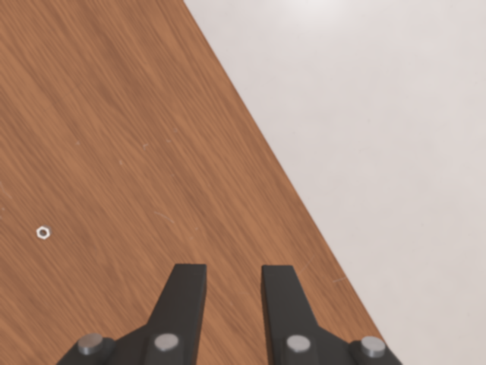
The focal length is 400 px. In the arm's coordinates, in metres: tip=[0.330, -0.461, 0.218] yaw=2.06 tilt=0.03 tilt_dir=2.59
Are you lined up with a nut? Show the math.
Nut: pixel (42, 233)
Going straight down, the gripper lands at: (229, 154)
Offset right in the picture: about -0.157 m
Offset up in the picture: about -0.069 m
Picture right, in the arm's axes = (cos(yaw), sin(yaw)) = (cos(2.06), sin(2.06)) = (-0.470, 0.883)
Picture up, in the arm's axes = (-sin(yaw), cos(yaw)) = (-0.883, -0.470)
Move = offset right * picture right + offset up * picture up = -0.157 * (-0.470, 0.883) + (-0.069) * (-0.883, -0.470) = (0.135, -0.106) m
Goal = tip + move = (0.330, -0.461) + (0.135, -0.106) = (0.465, -0.567) m
Distance to move = sqrt(0.135^2 + (-0.106)^2) = 0.172 m
Lined up (within 0.02 m)? 0.172 >= 0.02, so no
